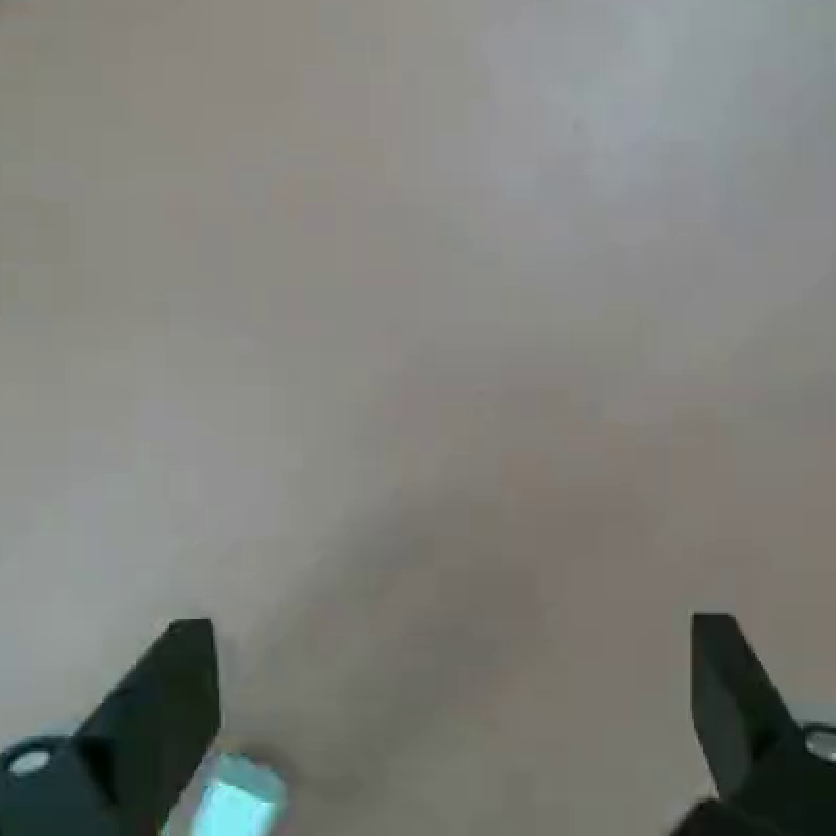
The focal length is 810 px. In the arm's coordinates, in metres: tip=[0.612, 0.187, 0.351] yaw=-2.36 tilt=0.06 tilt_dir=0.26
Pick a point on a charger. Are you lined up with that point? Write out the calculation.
Charger: pixel (234, 797)
Going straight down, the gripper lands at: (522, 380)
Error right in the image ≈ -0.181 m
Error up in the image ≈ -0.261 m
Image right, in the arm's axes = (cos(yaw), sin(yaw)) = (cos(-2.36), sin(-2.36)) = (-0.710, -0.704)
Image up, in the arm's axes = (-sin(yaw), cos(yaw)) = (0.704, -0.710)
Move = error right × image right + error up × image up = -0.181 × (-0.710, -0.704) + (-0.261) × (0.704, -0.710) = (-0.055, 0.313) m
Goal = tip + move = (0.612, 0.187) + (-0.055, 0.313) = (0.557, 0.500) m
Distance to move = √((-0.055)² + 0.313²) = 0.318 m
Lined up (within 0.02 m)? 0.318 ≥ 0.02, so no
